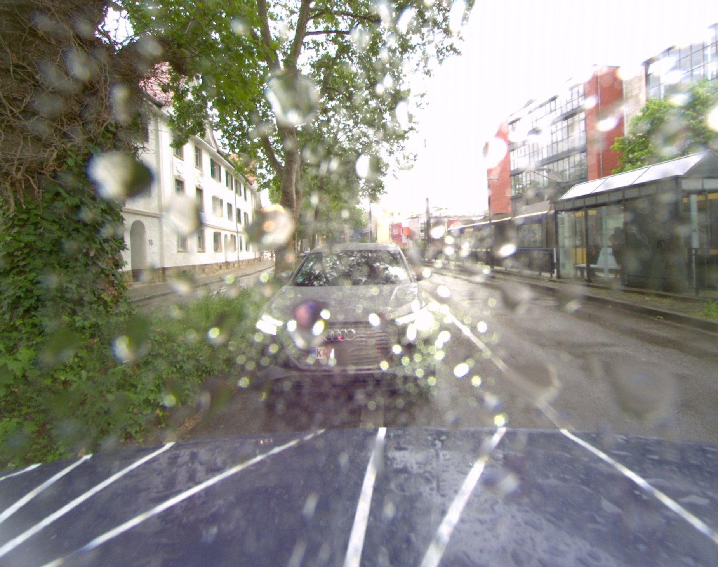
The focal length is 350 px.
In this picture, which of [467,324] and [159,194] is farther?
[159,194]

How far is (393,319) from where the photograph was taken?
134 inches

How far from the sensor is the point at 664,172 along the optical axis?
7.97 m

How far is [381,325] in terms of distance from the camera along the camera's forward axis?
333 cm

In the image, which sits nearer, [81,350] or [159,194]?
[81,350]

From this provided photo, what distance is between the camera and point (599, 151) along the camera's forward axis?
30.4 m

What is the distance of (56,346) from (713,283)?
33.0 feet

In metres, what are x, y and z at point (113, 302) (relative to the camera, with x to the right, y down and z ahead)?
(-2.43, 0.17, 3.74)

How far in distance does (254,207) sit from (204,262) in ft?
76.0

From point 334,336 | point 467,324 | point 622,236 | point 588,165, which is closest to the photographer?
point 334,336

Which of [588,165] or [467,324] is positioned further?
[588,165]

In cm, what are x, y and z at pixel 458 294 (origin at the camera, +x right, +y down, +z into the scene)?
(330, 35, 1146)

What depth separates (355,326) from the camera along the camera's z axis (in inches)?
131

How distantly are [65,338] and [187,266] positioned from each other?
22.0 metres

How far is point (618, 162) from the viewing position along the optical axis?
30.9 m

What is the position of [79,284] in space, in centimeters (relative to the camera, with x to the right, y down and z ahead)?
(-246, -1, 334)

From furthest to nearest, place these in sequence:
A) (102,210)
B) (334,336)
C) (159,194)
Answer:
(159,194), (102,210), (334,336)

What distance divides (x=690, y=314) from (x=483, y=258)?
451 inches

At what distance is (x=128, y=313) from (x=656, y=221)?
398 inches

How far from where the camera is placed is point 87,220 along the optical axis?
3.47 meters

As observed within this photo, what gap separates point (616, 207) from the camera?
10538 mm

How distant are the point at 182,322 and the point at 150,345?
3001 mm

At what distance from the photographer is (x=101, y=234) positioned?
3.60 meters
